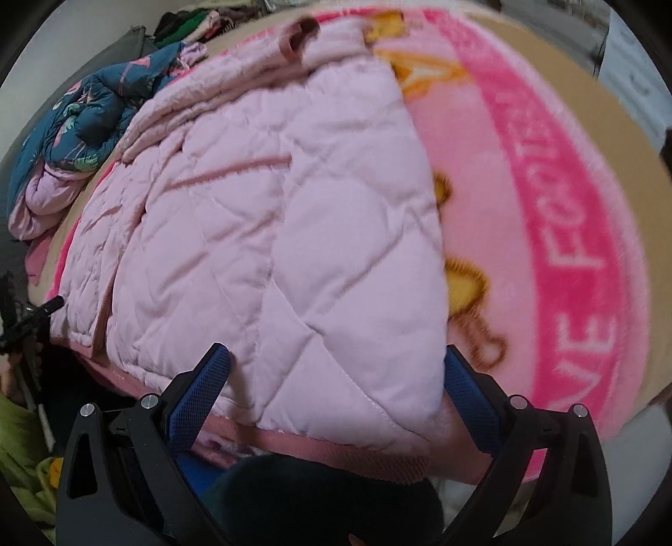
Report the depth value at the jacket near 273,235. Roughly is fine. 139 mm
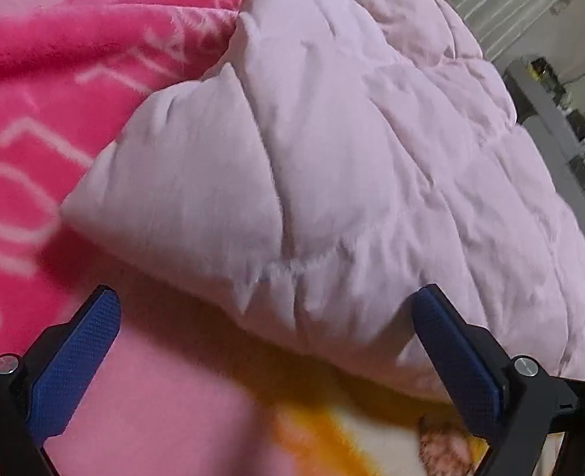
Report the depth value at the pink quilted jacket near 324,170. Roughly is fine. 105 mm
